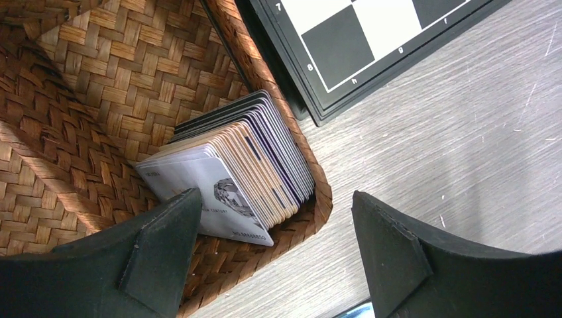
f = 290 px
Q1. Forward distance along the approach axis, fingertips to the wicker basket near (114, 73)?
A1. About 2.6 inches.

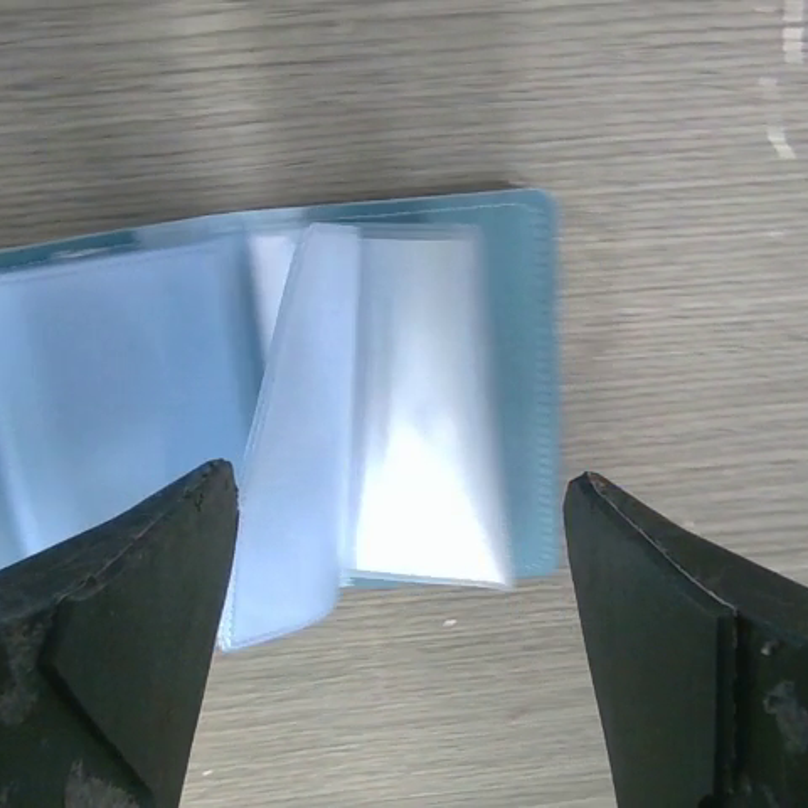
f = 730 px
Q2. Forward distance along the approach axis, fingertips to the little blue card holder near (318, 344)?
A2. About 1.7 inches.

